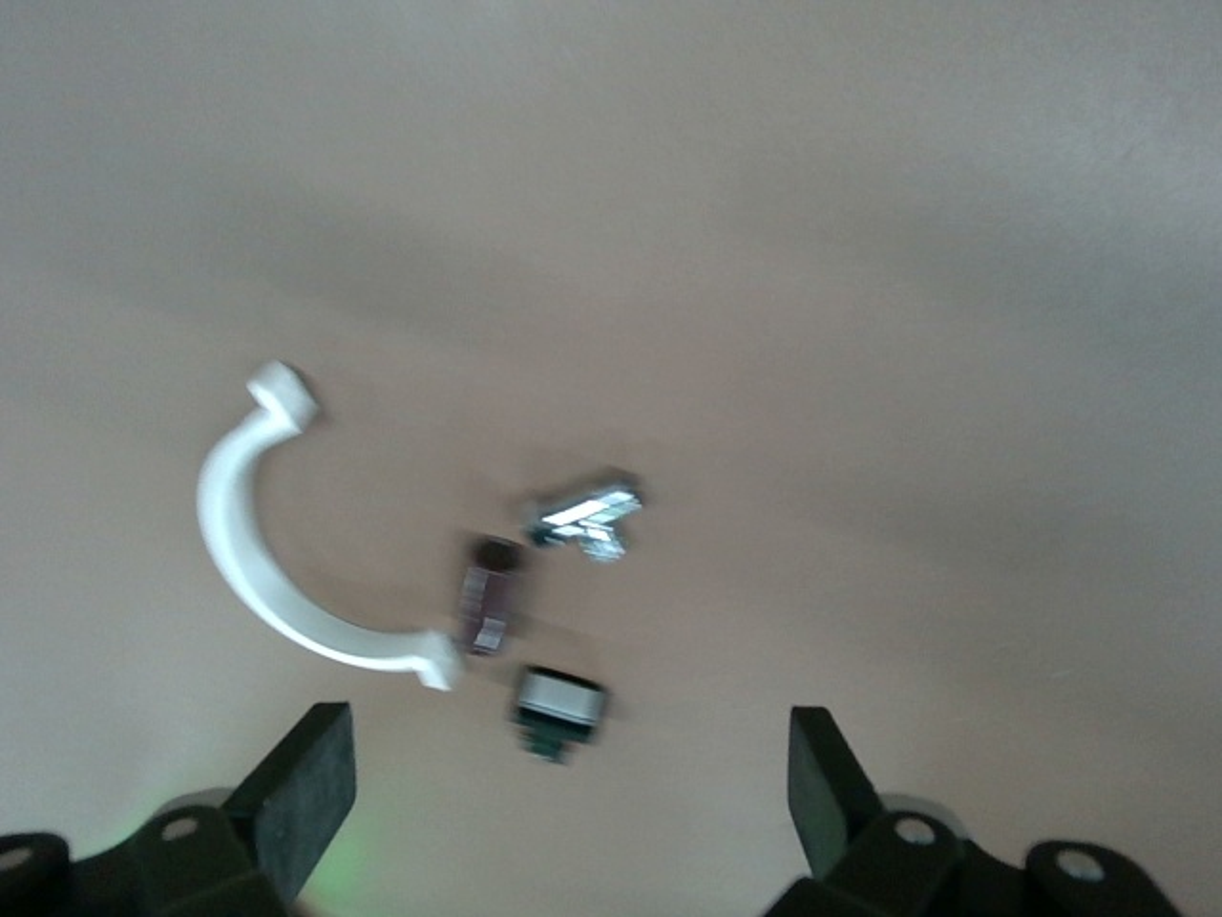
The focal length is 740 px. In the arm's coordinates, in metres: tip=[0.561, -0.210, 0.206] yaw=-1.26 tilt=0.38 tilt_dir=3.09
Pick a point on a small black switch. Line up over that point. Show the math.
Small black switch: pixel (558, 703)
Where the gripper would land: (654, 407)
Gap right in the picture ≈ -0.054 m
Gap up in the picture ≈ -0.177 m
Picture right, in the arm's axes = (cos(yaw), sin(yaw)) = (cos(-1.26), sin(-1.26)) = (0.306, -0.952)
Picture up, in the arm's axes = (-sin(yaw), cos(yaw)) = (0.952, 0.306)
Move = gap right × picture right + gap up × picture up = -0.054 × (0.306, -0.952) + (-0.177) × (0.952, 0.306) = (-0.185, -0.003) m
Goal = tip + move = (0.561, -0.210) + (-0.185, -0.003) = (0.376, -0.213) m
Distance to move = √((-0.185)² + (-0.003)²) = 0.185 m
Lined up before the move (within 0.02 m)? 0.185 ≥ 0.02, so no
